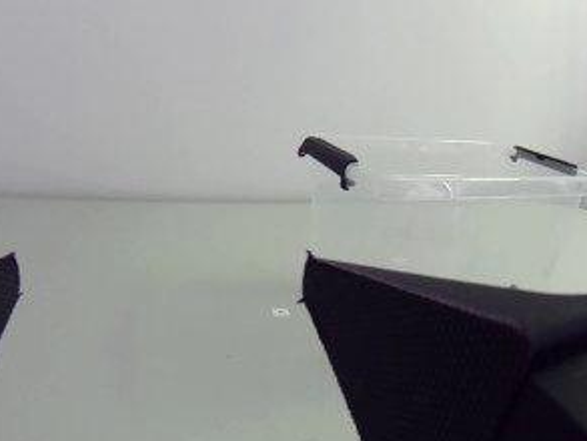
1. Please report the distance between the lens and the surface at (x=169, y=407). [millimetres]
I'd say 317 mm.
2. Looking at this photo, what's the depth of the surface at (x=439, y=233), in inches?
Maybe 13.9 in.
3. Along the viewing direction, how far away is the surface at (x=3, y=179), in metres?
Its depth is about 0.683 m.
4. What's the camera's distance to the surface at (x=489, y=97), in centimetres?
93.0 cm, roughly.
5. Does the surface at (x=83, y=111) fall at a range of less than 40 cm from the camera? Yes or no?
no
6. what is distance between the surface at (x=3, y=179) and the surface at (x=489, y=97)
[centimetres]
101.2 cm
